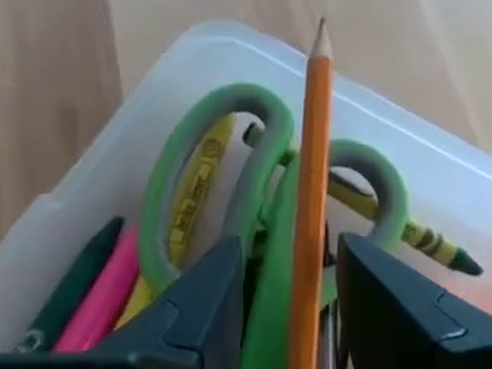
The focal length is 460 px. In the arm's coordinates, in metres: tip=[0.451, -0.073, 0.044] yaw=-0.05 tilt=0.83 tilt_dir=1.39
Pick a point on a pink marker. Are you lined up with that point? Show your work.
Pink marker: at (96, 315)
Where the gripper would land if lowered straight down: (277, 266)
Gap right in the picture ≈ -0.047 m
Gap up in the picture ≈ -0.010 m
Picture right, in the arm's axes = (cos(yaw), sin(yaw)) = (cos(-0.05), sin(-0.05)) = (0.999, -0.050)
Picture up, in the arm's axes = (-sin(yaw), cos(yaw)) = (0.050, 0.999)
Move = gap right * picture right + gap up * picture up = -0.047 * (0.999, -0.050) + (-0.010) * (0.050, 0.999) = (-0.047, -0.008) m
Target = tip + move = (0.451, -0.073) + (-0.047, -0.008) = (0.404, -0.081) m
Length of the move = sqrt((-0.047)^2 + (-0.008)^2) = 0.048 m
Lined up (within 0.02 m)? 0.048 >= 0.02, so no
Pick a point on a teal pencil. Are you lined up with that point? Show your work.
Teal pencil: at (42, 335)
Where the gripper would land if lowered straight down: (277, 266)
Gap right in the picture ≈ -0.060 m
Gap up in the picture ≈ -0.016 m
Picture right, in the arm's axes = (cos(yaw), sin(yaw)) = (cos(-0.05), sin(-0.05)) = (0.999, -0.050)
Picture up, in the arm's axes = (-sin(yaw), cos(yaw)) = (0.050, 0.999)
Move = gap right * picture right + gap up * picture up = -0.060 * (0.999, -0.050) + (-0.016) * (0.050, 0.999) = (-0.061, -0.013) m
Target = tip + move = (0.451, -0.073) + (-0.061, -0.013) = (0.390, -0.086) m
Length of the move = sqrt((-0.061)^2 + (-0.013)^2) = 0.062 m
Lined up (within 0.02 m)? 0.062 >= 0.02, so no
